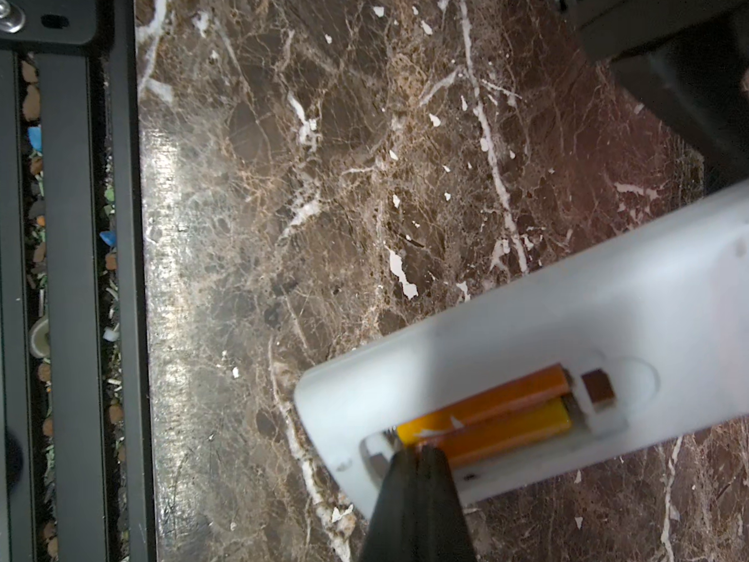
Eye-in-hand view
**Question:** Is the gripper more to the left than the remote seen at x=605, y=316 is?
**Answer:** yes

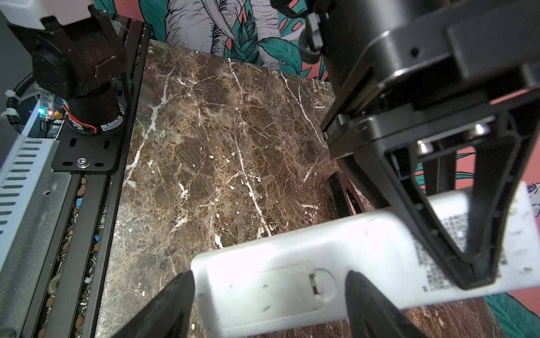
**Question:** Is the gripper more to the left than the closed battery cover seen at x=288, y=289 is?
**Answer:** yes

